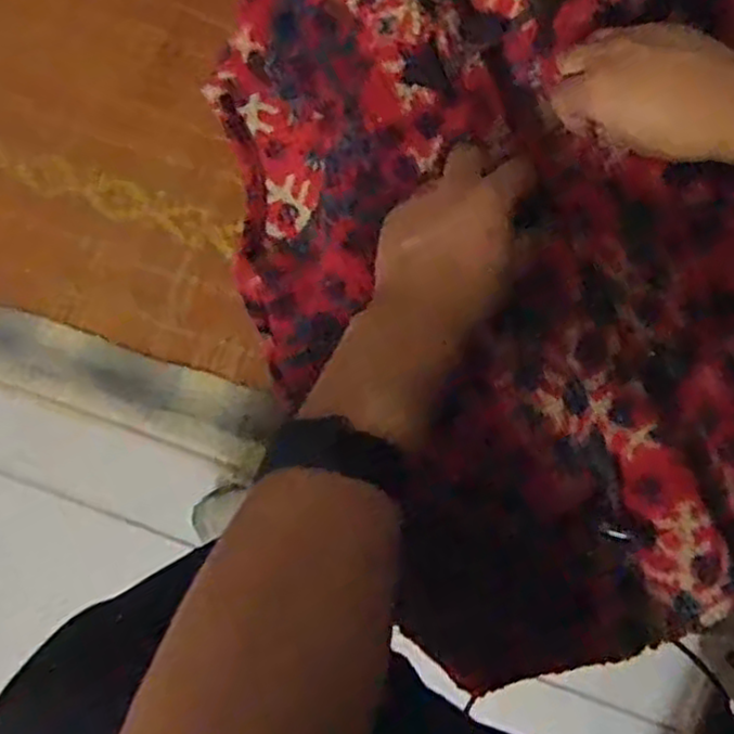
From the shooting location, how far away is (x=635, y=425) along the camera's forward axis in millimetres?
477

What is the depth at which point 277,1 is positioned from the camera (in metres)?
0.52

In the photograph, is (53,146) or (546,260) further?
(53,146)

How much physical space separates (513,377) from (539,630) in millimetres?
167

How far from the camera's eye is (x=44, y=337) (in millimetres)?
607

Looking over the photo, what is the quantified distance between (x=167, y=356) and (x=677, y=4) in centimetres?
44.0

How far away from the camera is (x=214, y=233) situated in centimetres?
57.5

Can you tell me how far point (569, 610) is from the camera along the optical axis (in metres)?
0.52

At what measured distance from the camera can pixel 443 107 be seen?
1.593ft

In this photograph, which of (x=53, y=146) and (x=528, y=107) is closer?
(x=528, y=107)

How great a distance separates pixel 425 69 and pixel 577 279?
0.17 meters

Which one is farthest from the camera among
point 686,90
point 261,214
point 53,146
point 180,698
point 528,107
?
point 53,146

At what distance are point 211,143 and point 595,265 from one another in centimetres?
31.1

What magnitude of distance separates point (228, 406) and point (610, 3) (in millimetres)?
387

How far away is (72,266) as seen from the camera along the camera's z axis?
611 mm

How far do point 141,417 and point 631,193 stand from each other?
0.38 m

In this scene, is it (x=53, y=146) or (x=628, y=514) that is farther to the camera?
(x=53, y=146)

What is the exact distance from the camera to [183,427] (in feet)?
1.90

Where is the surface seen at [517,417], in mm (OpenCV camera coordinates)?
(105, 34, 511)

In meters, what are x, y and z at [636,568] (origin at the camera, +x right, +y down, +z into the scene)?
(0.175, 0.129, 0.485)

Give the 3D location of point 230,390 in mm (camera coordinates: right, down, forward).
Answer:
(-90, 13, 576)

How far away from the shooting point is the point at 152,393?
586mm

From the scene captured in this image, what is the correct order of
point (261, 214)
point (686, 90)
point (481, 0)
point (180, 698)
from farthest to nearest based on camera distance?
1. point (261, 214)
2. point (481, 0)
3. point (686, 90)
4. point (180, 698)
